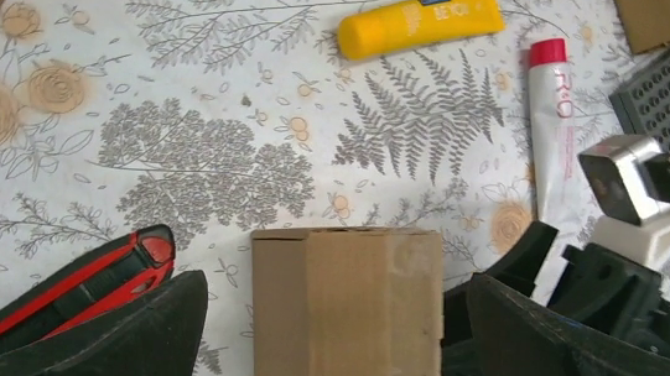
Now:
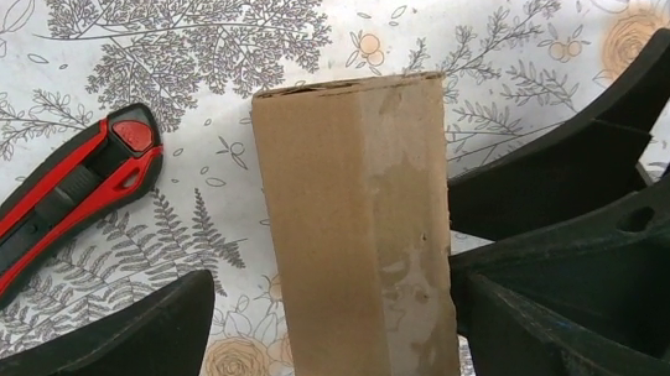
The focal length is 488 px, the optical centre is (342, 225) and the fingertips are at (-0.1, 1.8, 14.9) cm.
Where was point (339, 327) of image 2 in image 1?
out of view
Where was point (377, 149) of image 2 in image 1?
[397, 273]
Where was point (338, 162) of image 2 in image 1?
[368, 279]
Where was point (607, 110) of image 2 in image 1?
[509, 266]
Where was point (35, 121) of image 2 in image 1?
[64, 228]
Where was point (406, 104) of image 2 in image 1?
[419, 246]
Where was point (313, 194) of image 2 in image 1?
[347, 300]
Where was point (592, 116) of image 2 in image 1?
[500, 269]
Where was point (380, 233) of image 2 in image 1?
[394, 328]
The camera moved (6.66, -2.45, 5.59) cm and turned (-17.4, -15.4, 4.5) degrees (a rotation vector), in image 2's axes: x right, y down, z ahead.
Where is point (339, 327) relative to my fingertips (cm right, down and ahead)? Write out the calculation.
In image 1: out of view, so can't triangulate
Depth ≈ 15.4 cm
Right of the camera = (x - centre x) * depth / focal length = (339 - 342) * 15.4 / 488 = -0.1 cm
Down from the camera = (y - centre y) * depth / focal length = (327 - 225) * 15.4 / 488 = 3.2 cm
Offset = (right, down, depth) - fingertips = (-0.1, 3.2, 15.4) - (-0.1, 1.8, 14.9) = (0.0, 1.4, 0.5) cm
Between the fingers? maybe
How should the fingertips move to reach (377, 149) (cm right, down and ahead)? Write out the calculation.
In image 1: (397, 273)
Lens distortion: small
With the camera's turn undone = (397, 273) rotated by (17.4, 15.4, -4.5) degrees = (539, 110)
Disparity in x = 539 - 377 = 162 px
Pixels from centre = 539 - 342 = 197 px
Depth = (focal length * move right - pixels from centre * move ahead) / disparity = (488 * 6.66 - 197 * 5.59) / 162 = (3250.08 - 1101.23) / 162 = 2148.85 / 162 = 13.3 cm
Right of the camera = (x - centre x) * depth / focal length = (377 - 342) * 13.3 / 488 = 1.0 cm
Down from the camera = (y - centre y) * depth / focal length = (149 - 225) * 13.3 / 488 = -2.1 cm
Offset = (right, down, depth) - fingertips = (1.0, -2.1, 13.3) - (-0.1, 1.8, 14.9) = (1.1, -3.9, -1.6) cm
Between the fingers? no
